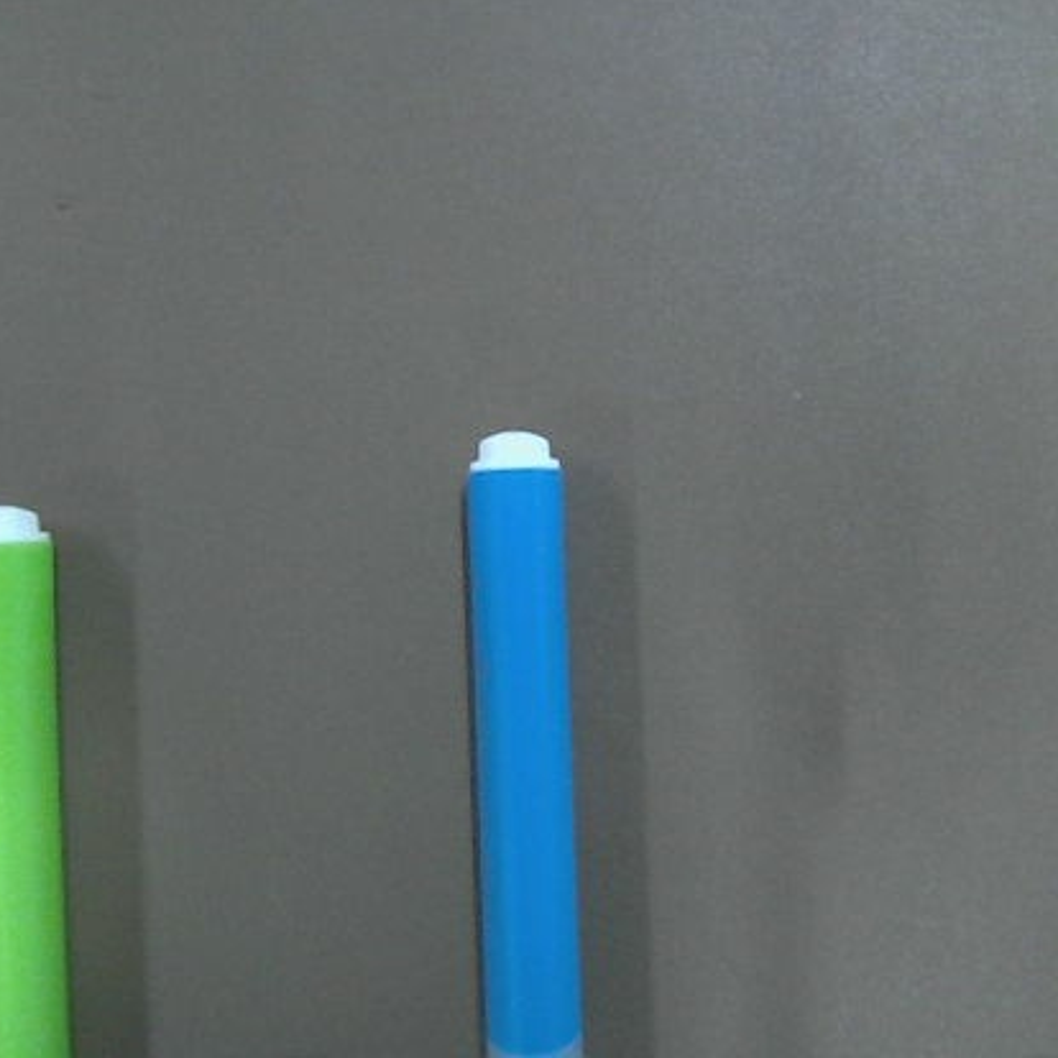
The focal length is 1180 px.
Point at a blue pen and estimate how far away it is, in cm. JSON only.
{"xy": [517, 558], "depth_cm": 19.3}
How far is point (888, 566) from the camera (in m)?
0.20
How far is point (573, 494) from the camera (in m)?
0.20
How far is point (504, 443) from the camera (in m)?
0.20
